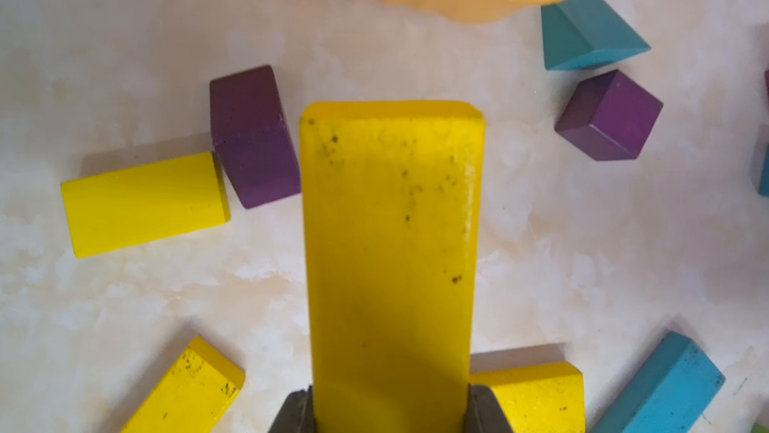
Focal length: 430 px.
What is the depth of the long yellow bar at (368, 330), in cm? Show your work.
Actual size ≈ 2.9 cm
Edge pixels: (310, 332), (471, 329)
Size in pixels = sqrt((471 - 310)^2 + (332 - 329)^2) = 161 px
Depth = focal length * actual size / size in pixels = 430 * 2.9 / 161 = 7.7 cm
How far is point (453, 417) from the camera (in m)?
0.08
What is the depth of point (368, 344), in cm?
7.7
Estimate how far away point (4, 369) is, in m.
0.18
